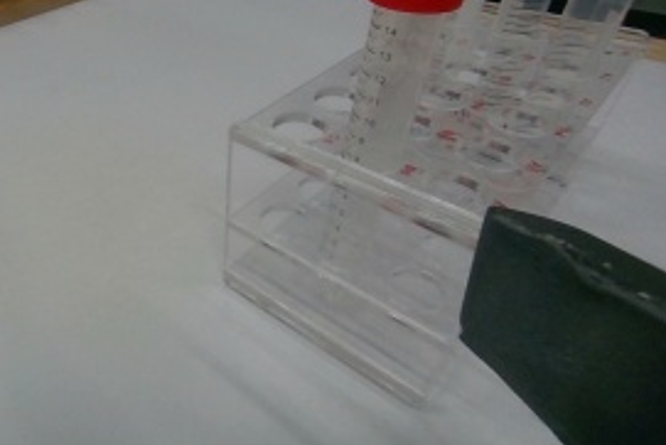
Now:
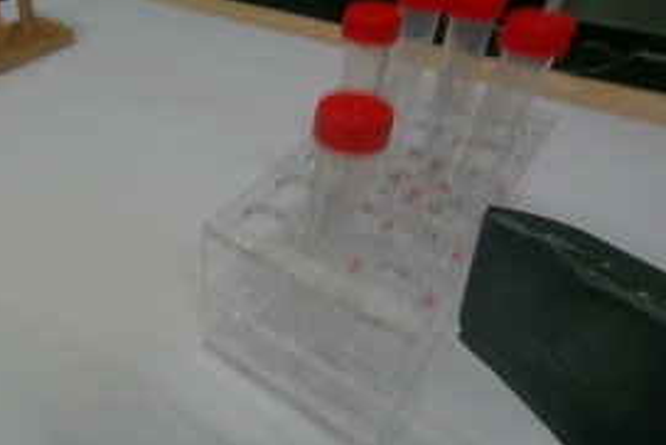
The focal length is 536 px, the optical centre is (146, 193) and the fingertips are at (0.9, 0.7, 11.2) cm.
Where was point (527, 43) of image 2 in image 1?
out of view
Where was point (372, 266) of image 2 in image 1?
[429, 174]
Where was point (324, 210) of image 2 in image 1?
[376, 94]
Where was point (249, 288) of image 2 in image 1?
[277, 214]
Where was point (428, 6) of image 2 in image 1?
out of view
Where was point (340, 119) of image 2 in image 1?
out of view
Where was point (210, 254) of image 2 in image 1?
[235, 167]
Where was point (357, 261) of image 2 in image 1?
[411, 168]
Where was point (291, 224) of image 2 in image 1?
[332, 131]
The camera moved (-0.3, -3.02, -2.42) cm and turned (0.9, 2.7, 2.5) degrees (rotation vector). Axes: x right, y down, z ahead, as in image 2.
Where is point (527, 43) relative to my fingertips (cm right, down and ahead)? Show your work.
Same point in image 1: out of view, so can't triangulate
Estimated depth ≈ 18.5 cm
Right of the camera ≈ 13.3 cm
Down from the camera ≈ -5.3 cm
Offset = (right, down, depth) - fingertips = (13.3, -5.3, 18.5) - (0.9, 0.7, 11.2) = (12.4, -6.0, 7.3) cm
If I closed now, would that point be between the fingertips? no
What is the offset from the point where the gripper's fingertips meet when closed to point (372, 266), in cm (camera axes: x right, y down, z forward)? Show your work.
Same point in image 1: (429, 174)
Lens distortion: small
Without the rotation = (429, 174) rotated by (-0.9, -2.7, -2.5) degrees = (396, 171)
Parallax in y = 171 - 266 = -95 px
Pixels from centre = 171 - 193 = -22 px
Depth = (focal length * move down - pixels from centre * move ahead) / parallax = (536 * (-3.02) - (-22) * (-2.42)) / (-95) = (-1618.72 - 53.24) / (-95) = -1671.96 / (-95) = 17.6 cm
Right of the camera = (x - centre x) * depth / focal length = (372 - 146) * 17.6 / 536 = 7.4 cm
Down from the camera = (y - centre y) * depth / focal length = (266 - 193) * 17.6 / 536 = 2.4 cm
Offset = (right, down, depth) - fingertips = (7.4, 2.4, 17.6) - (0.9, 0.7, 11.2) = (6.5, 1.7, 6.4) cm
If I closed now, would that point be between the fingertips? no
